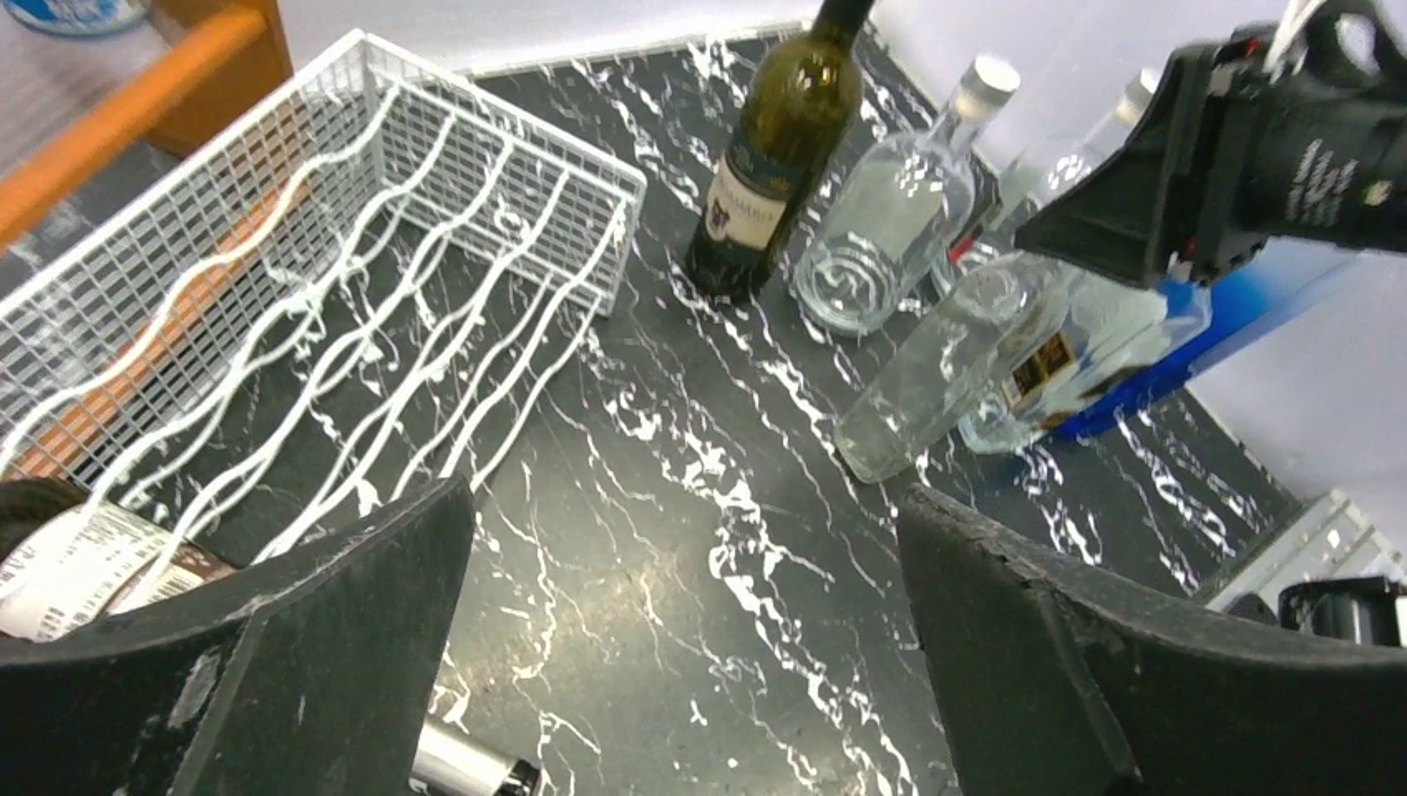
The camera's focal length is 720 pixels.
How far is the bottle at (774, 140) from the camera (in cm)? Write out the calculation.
Physical span ≈ 6.6 cm
Opposite edges: (737, 125), (827, 163)
Span in the image = √((827 - 737)² + (163 - 125)²) = 98 px
Distance = focal length · physical span / span in the image = 720 · 6.6 / 98 = 48.5 cm
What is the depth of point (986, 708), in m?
0.104
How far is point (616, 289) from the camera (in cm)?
53.9
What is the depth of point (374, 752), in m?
0.104
